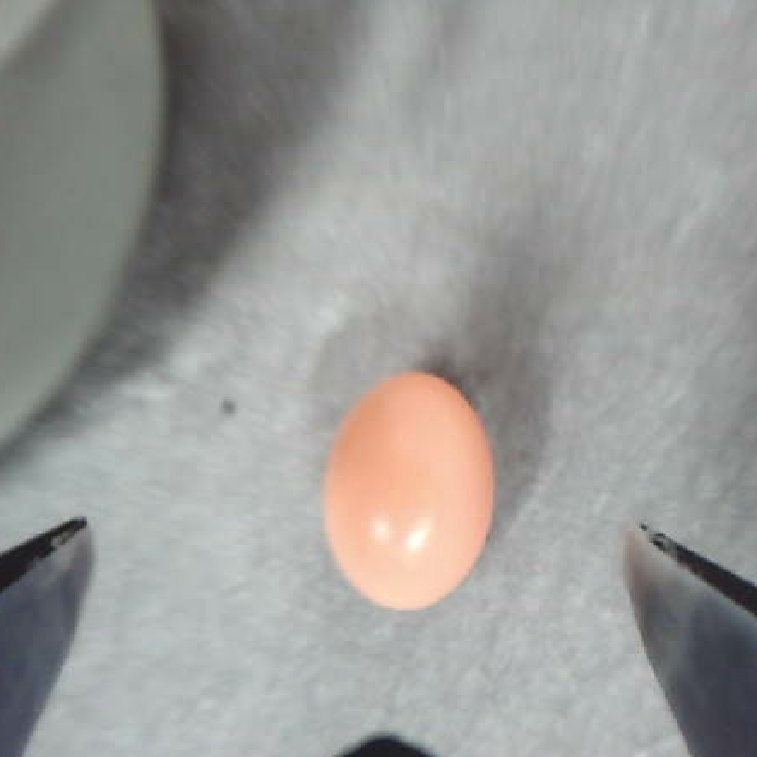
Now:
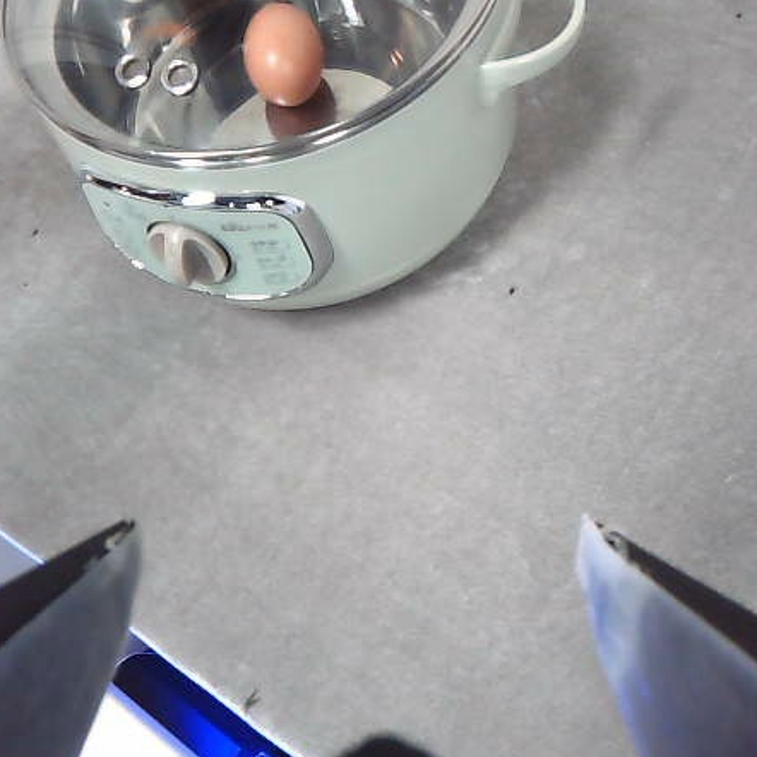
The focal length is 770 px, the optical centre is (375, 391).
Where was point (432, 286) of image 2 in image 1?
[90, 417]
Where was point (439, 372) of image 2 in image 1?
[119, 592]
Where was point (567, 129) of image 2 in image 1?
[294, 43]
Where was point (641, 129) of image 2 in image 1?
[429, 23]
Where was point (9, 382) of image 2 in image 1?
out of view
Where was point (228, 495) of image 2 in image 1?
out of view
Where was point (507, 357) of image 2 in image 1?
[232, 548]
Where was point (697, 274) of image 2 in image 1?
[554, 336]
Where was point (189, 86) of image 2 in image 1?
out of view
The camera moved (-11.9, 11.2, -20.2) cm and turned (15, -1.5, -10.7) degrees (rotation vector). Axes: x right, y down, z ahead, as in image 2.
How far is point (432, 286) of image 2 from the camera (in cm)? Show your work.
Match in image 1: (90, 417)
Lens distortion: small
Without the rotation = (90, 417) rotated by (-15, 1.5, 10.7) degrees = (84, 569)
Parallax in x = 84 - 432 = -348 px
Pixels from centre = 84 - 375 = -291 px
Depth = (focal length · move right - pixels from centre · move ahead) / parallax = (770 · (-11.9) - (-291) · (-20.2)) / (-348) = (-9163 - 5878.2) / (-348) = -15041.2 / (-348) = 43.2 cm
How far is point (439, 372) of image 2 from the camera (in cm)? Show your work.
Match in image 1: (119, 592)
Lens distortion: small
Without the rotation = (119, 592) rotated by (-15, 1.5, 10.7) degrees = (61, 767)
Parallax in y = 767 - 372 = 395 px
Pixels from centre = 767 - 391 = 376 px
Depth = (focal length · move down - pixels from centre · move ahead) / parallax = (770 · 11.2 - 376 · (-20.2)) / 395 = (8624 - (-7595.2)) / 395 = 16219.2 / 395 = 41.1 cm
